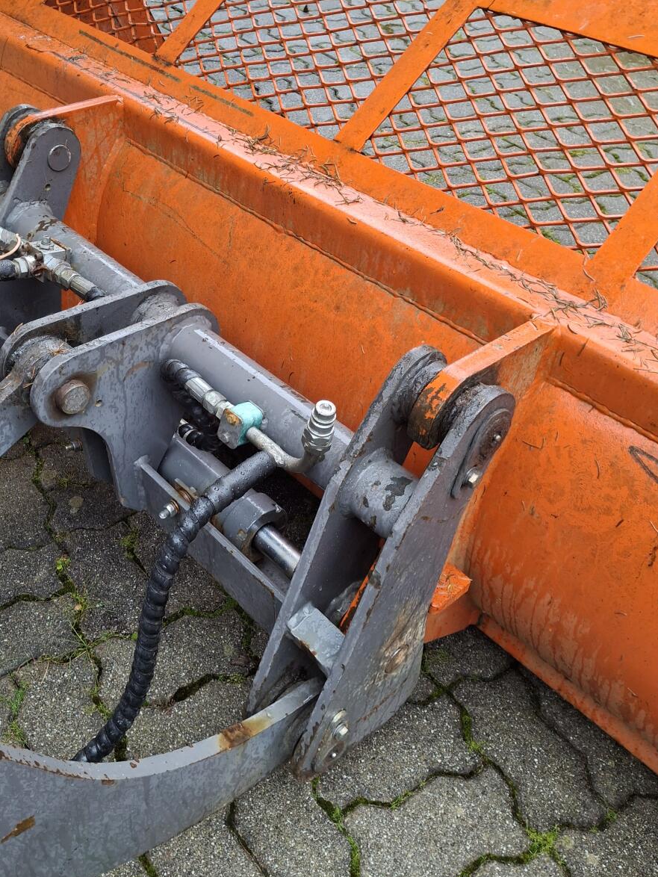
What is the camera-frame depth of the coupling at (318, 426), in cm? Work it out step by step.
Opposite edges: (326, 400), (312, 458)
True size across the line of sight ≈ 5.6 cm
Size in pixels = √((326 − 312)² + (458 − 400)²) = 60 px
Focal length ≈ 860 px
Depth = focal length × true size / size in pixels = 860 × 5.6 / 60 = 80.3 cm
